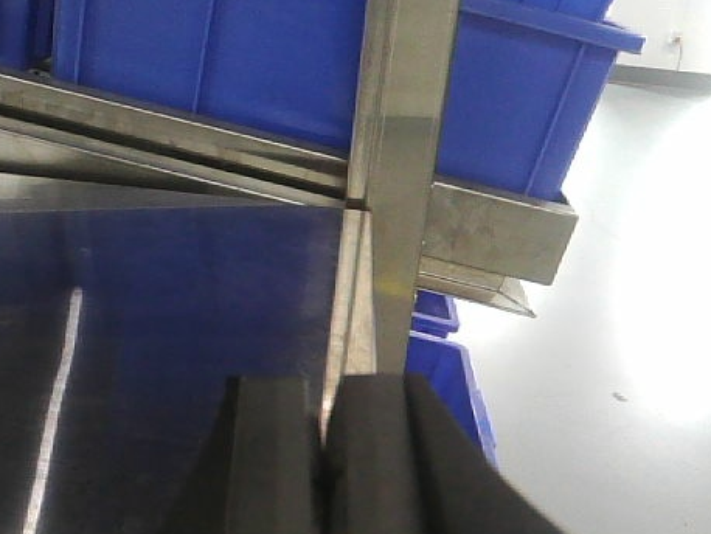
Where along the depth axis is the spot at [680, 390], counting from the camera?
Estimated at 204.9 centimeters.

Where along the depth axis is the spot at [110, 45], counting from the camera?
Estimated at 59.0 centimeters.

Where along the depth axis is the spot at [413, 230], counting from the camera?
Estimated at 61.5 centimeters.

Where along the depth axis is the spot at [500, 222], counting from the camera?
Estimated at 62.6 centimeters.

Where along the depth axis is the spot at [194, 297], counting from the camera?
Estimated at 43.3 centimeters.

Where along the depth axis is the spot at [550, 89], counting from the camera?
Estimated at 59.3 centimeters.

